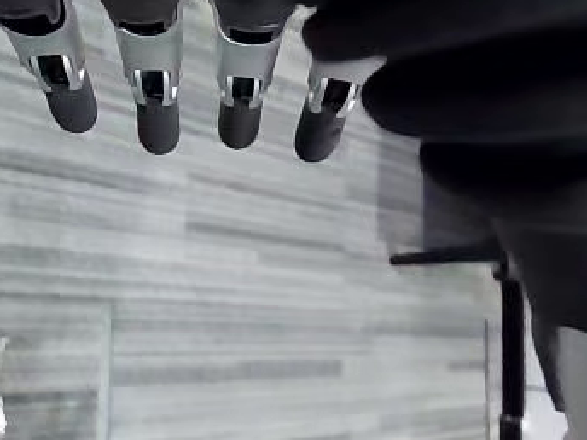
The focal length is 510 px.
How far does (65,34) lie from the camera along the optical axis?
14.2 cm

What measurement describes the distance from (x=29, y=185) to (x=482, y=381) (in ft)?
3.361

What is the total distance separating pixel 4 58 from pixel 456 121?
0.681 meters

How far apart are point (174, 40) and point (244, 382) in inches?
28.02

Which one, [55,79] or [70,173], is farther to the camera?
[70,173]

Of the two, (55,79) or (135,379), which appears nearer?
(55,79)

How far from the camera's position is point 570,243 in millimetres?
90

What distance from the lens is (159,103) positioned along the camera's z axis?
17.9 centimetres

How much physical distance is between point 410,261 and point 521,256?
0.983 m

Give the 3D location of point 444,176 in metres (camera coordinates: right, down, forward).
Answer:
(0.028, -0.008, 0.099)

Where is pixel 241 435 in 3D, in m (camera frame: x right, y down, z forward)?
(-0.080, 0.328, 0.772)

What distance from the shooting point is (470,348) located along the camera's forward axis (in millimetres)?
1168

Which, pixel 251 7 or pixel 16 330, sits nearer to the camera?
pixel 251 7

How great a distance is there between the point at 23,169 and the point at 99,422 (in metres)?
0.332

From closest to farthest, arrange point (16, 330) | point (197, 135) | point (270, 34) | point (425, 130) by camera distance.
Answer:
1. point (425, 130)
2. point (270, 34)
3. point (16, 330)
4. point (197, 135)

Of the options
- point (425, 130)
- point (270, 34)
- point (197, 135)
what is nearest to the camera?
point (425, 130)

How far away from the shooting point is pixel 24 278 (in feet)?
1.985

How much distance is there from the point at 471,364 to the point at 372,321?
33.9 cm

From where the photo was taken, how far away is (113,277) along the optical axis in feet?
2.208

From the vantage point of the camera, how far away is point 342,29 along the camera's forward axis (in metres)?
0.077

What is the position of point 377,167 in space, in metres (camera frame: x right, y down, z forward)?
(0.163, -0.102, 1.029)

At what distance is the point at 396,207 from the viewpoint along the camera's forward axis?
105.3 centimetres

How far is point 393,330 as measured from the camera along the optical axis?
101.3 cm
